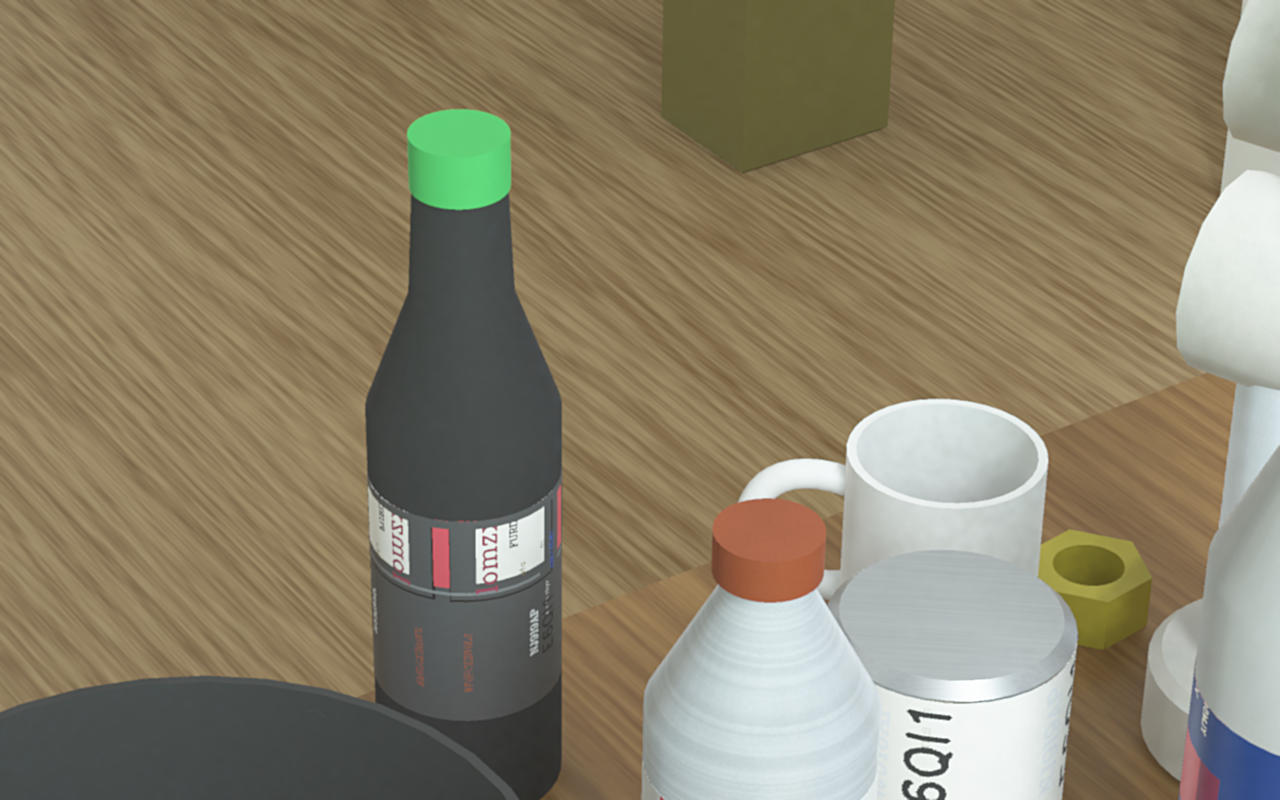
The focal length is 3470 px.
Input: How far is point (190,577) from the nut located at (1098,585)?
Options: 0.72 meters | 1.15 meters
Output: 1.15 meters
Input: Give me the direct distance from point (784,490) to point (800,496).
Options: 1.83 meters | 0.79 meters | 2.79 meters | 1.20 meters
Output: 1.20 meters
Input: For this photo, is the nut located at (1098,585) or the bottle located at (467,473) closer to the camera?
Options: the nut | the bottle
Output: the bottle
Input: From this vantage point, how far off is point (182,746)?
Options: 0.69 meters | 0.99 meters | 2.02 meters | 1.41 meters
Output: 0.99 meters
